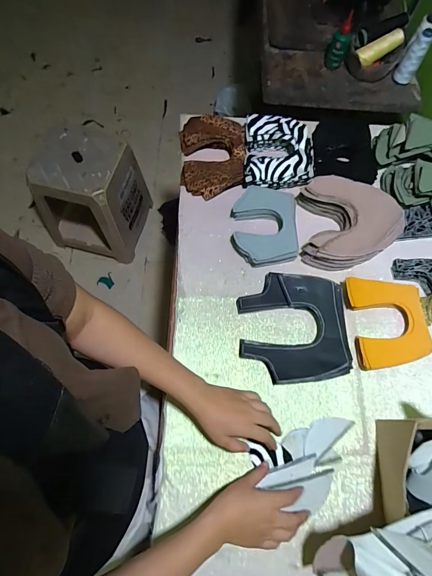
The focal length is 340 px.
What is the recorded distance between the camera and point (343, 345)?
0.564m

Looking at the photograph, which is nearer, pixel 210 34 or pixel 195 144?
pixel 195 144

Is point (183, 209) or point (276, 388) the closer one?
point (276, 388)

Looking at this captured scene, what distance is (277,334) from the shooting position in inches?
23.49

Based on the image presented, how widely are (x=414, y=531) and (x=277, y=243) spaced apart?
0.442m

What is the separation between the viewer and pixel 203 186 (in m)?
0.683

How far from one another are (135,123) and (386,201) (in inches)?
60.17

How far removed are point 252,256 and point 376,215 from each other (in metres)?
0.239

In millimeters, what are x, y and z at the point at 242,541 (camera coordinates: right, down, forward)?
(35, 331, 443)

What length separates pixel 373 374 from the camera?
1.868ft

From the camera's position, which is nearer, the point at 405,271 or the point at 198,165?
the point at 405,271

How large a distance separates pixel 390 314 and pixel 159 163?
55.16 inches

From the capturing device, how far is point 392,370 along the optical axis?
575mm

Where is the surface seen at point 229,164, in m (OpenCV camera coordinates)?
(0.028, -0.252, 0.689)

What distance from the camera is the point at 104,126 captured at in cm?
165.7

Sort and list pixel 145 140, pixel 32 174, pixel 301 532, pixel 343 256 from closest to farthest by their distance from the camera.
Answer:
pixel 301 532 → pixel 343 256 → pixel 32 174 → pixel 145 140

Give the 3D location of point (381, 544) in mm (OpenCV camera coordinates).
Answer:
(188, 291, 384)

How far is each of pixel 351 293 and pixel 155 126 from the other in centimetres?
155.2

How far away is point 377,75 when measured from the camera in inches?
32.08

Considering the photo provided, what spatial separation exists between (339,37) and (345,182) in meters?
0.380

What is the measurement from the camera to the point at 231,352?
583mm

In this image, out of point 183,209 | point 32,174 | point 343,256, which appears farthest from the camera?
point 32,174

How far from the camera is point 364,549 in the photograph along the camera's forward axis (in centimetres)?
38.0
